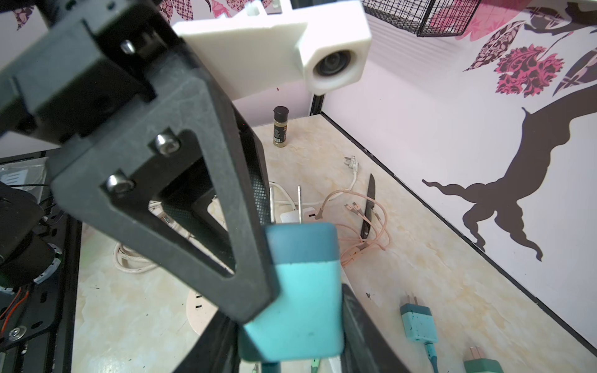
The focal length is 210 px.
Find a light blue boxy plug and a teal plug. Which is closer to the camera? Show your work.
Light blue boxy plug: pixel (297, 330), depth: about 7.7 cm
Teal plug: pixel (417, 319), depth: about 33.1 cm
Comparison: 7.7 < 33.1
Closer to the camera: light blue boxy plug
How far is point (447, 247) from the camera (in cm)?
46.5
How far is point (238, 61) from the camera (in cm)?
9.6
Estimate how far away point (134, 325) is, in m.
0.303
